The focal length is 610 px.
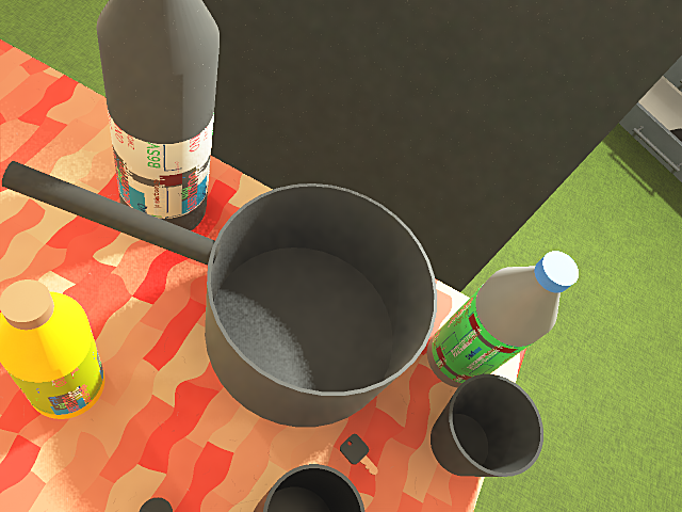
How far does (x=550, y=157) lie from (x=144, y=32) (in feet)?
2.223

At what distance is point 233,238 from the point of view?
563 millimetres

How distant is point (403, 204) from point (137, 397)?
0.712 metres

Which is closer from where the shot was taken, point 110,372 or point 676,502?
point 110,372

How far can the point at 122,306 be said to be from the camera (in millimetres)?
587

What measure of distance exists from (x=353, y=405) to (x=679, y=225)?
5.195ft

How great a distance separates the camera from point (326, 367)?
0.602m

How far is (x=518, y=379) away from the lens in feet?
4.598

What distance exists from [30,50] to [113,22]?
130.9 centimetres

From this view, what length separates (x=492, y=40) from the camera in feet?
2.689

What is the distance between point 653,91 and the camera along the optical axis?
1.857 metres

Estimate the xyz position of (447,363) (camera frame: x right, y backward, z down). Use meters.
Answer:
(0.104, -0.601, 0.105)

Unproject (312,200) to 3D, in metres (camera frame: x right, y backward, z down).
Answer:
(-0.027, -0.584, -0.053)

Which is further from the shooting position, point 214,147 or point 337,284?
point 214,147

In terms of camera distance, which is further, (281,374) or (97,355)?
(281,374)

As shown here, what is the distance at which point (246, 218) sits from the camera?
0.556 m

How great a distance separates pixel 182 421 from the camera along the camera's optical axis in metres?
0.550
